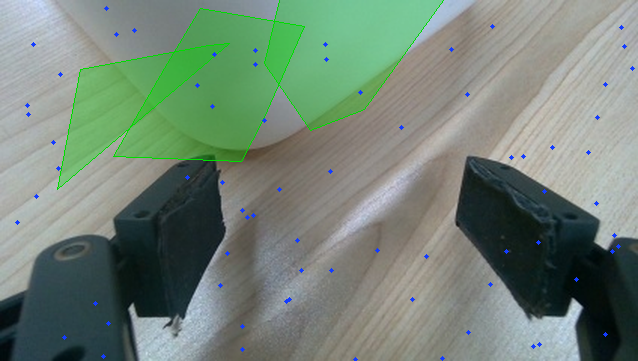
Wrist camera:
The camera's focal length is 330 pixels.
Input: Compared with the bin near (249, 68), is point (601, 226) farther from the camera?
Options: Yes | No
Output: Yes
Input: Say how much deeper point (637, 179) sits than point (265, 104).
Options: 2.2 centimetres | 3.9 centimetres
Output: 2.2 centimetres
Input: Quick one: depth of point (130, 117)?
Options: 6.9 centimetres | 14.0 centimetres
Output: 14.0 centimetres
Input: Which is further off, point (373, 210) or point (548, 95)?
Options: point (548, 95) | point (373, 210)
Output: point (548, 95)
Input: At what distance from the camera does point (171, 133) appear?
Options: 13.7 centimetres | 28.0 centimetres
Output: 13.7 centimetres
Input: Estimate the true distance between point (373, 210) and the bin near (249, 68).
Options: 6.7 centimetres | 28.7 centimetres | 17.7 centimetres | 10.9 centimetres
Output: 6.7 centimetres
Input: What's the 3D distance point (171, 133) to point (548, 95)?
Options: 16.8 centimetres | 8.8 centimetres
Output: 16.8 centimetres
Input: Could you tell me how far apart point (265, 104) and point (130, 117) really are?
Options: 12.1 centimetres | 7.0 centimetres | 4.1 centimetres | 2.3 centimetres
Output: 7.0 centimetres
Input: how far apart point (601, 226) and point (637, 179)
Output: 2.9 centimetres.
